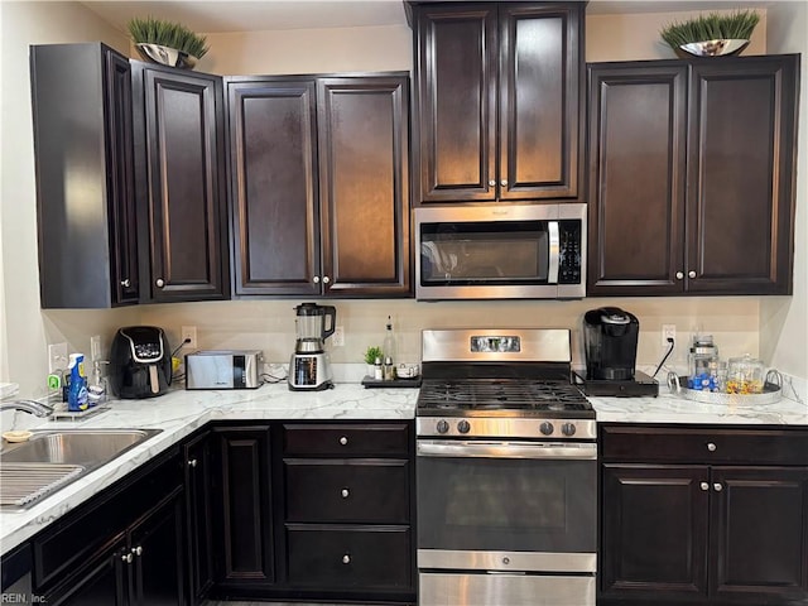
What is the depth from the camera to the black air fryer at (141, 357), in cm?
257.6
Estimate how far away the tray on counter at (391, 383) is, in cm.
272.9
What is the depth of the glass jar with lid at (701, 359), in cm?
261.7
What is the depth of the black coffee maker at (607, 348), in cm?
255.3
